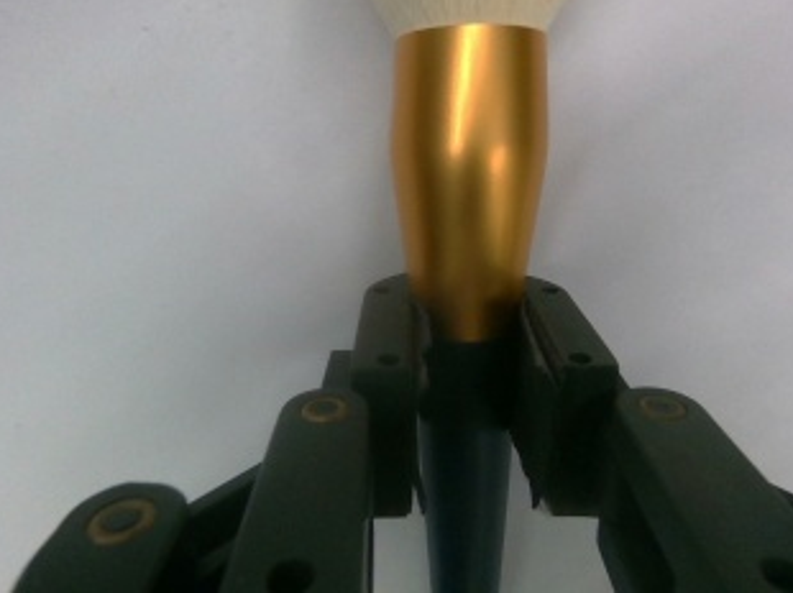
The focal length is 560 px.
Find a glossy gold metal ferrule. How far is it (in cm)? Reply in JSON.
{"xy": [471, 118], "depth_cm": 6.9}
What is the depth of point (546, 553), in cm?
12.6
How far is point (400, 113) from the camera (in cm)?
7.4
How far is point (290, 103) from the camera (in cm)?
11.0
